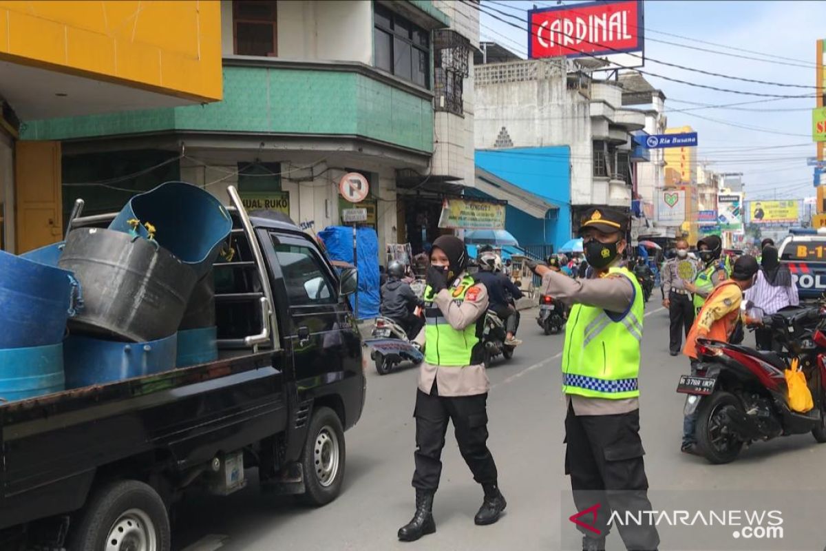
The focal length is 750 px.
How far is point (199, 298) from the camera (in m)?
4.244
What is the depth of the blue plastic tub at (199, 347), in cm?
423.8
